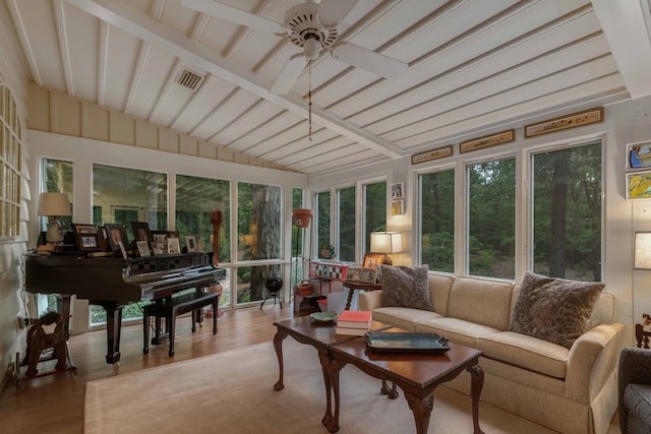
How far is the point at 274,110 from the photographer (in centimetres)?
376

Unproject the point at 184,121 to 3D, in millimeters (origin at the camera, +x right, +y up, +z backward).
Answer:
(-1941, 1317, -4414)

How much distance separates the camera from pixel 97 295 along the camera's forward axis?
9.48 ft

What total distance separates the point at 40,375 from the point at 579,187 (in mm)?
5127

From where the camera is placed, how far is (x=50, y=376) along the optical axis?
287 cm

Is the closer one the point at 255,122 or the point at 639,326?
the point at 639,326

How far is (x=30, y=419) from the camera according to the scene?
225cm

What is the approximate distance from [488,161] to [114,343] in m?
4.27

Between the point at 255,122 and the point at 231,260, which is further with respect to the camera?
the point at 231,260

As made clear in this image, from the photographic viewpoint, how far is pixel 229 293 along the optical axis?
5.32 m

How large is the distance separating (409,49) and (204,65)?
5.71ft

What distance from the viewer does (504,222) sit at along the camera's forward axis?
11.5ft

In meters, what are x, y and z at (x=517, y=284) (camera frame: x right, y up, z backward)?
(1.85, -0.65, -3.08)

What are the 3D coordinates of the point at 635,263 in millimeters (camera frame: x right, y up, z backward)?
(2392, -361, -2475)

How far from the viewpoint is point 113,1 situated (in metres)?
2.29

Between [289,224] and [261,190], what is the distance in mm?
811

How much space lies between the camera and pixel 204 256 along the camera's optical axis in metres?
4.29

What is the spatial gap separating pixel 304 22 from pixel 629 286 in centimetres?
314

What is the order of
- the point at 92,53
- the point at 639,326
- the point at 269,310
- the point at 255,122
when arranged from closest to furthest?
the point at 639,326 < the point at 92,53 < the point at 255,122 < the point at 269,310

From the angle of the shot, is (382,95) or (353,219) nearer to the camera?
(382,95)

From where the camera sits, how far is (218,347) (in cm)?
357

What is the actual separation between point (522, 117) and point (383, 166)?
195 cm

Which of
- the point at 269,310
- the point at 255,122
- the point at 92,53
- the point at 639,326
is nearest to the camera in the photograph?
the point at 639,326
